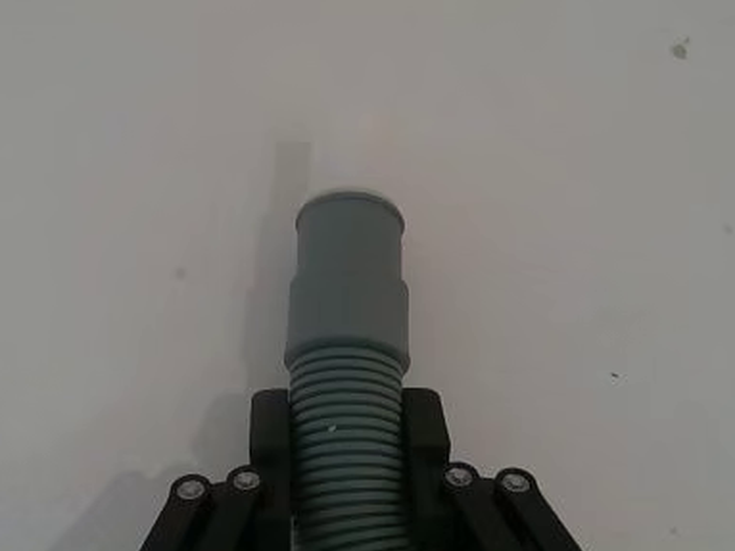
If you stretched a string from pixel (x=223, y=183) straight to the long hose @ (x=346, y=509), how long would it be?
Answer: 0.077m.
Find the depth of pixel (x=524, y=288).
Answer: 0.172m.
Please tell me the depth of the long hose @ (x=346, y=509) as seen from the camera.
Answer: 0.147m.
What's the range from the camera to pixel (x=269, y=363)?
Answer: 0.157m.
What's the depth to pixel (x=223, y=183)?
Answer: 0.172m.
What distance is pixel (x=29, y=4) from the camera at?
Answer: 0.187m.
